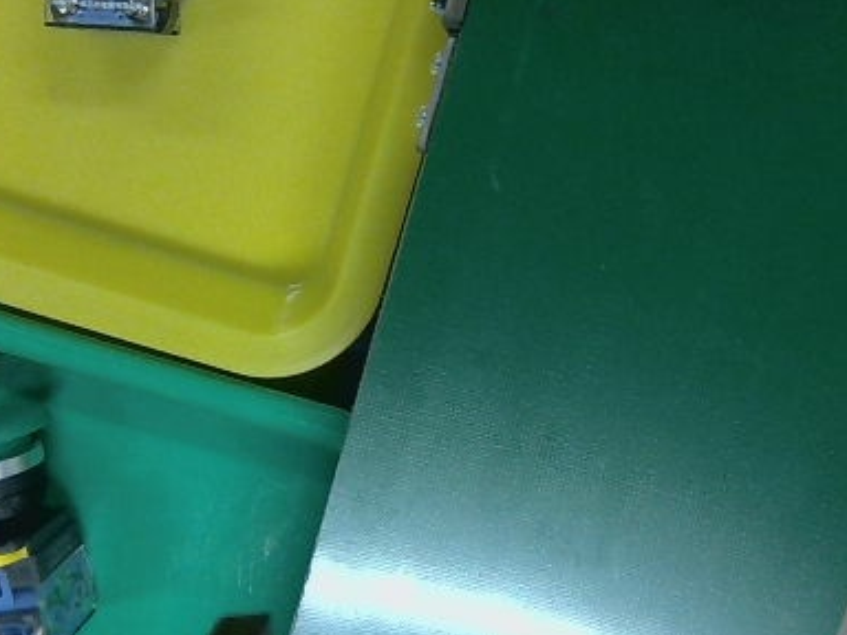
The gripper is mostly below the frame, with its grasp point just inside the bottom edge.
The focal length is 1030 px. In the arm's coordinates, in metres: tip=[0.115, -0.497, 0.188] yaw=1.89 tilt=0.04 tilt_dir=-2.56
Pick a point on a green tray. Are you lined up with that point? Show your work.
Green tray: at (193, 470)
Spot straight below the gripper: (552, 438)
Offset right in the picture ≈ -0.122 m
Offset up in the picture ≈ -0.025 m
Picture right, in the arm's axes = (cos(yaw), sin(yaw)) = (cos(1.89), sin(1.89)) = (-0.314, 0.949)
Picture up, in the arm's axes = (-sin(yaw), cos(yaw)) = (-0.949, -0.314)
Move = offset right · picture right + offset up · picture up = -0.122 · (-0.314, 0.949) + (-0.025) · (-0.949, -0.314) = (0.062, -0.108) m
Goal = tip + move = (0.115, -0.497) + (0.062, -0.108) = (0.177, -0.605) m
Distance to move = √(0.062² + (-0.108)²) = 0.125 m
Lined up (within 0.02 m)? 0.125 ≥ 0.02, so no
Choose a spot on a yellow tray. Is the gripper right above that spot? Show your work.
Yellow tray: at (193, 195)
Spot straight below the gripper: (552, 438)
Offset right in the picture ≈ -0.116 m
Offset up in the picture ≈ 0.070 m
Picture right, in the arm's axes = (cos(yaw), sin(yaw)) = (cos(1.89), sin(1.89)) = (-0.314, 0.949)
Picture up, in the arm's axes = (-sin(yaw), cos(yaw)) = (-0.949, -0.314)
Move = offset right · picture right + offset up · picture up = -0.116 · (-0.314, 0.949) + 0.070 · (-0.949, -0.314) = (-0.030, -0.132) m
Goal = tip + move = (0.115, -0.497) + (-0.030, -0.132) = (0.085, -0.629) m
Distance to move = √((-0.030)² + (-0.132)²) = 0.135 m
Lined up (within 0.02 m)? 0.135 ≥ 0.02, so no
